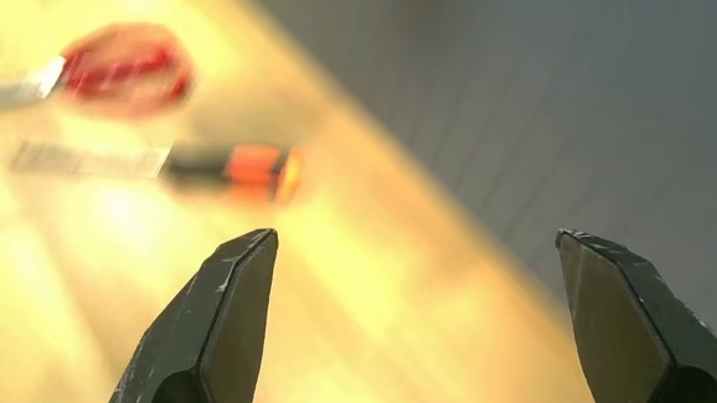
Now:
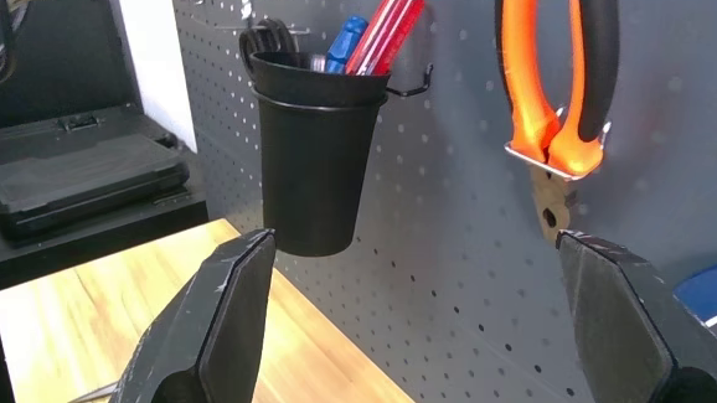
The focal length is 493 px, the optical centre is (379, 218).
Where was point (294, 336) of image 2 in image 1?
[244, 75]
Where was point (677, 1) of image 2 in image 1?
out of view
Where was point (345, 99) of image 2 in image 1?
out of view
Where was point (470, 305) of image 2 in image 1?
[511, 23]
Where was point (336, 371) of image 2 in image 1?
[297, 121]
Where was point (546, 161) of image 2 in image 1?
out of view
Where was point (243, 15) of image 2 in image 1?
out of view
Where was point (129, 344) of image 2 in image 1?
[12, 55]
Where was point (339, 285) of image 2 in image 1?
[309, 9]
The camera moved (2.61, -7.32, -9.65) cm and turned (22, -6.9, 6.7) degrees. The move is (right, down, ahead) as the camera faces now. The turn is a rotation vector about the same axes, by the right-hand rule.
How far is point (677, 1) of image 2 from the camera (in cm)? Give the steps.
In image 1: out of view, so can't triangulate
Depth ≈ 20.3 cm
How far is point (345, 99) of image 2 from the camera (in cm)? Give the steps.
In image 1: out of view, so can't triangulate
Depth ≈ 27.4 cm
